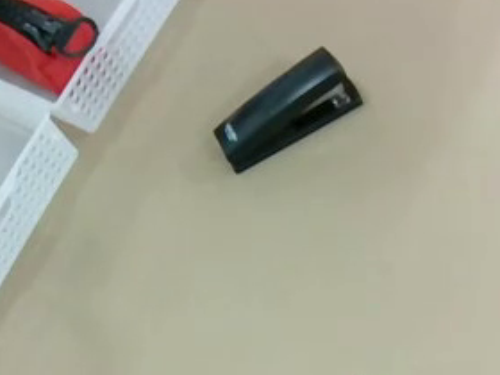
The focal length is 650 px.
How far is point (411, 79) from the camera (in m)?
0.494
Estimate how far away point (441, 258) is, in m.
0.441
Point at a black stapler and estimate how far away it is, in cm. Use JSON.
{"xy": [311, 95], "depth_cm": 47.4}
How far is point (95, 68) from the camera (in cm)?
55.0
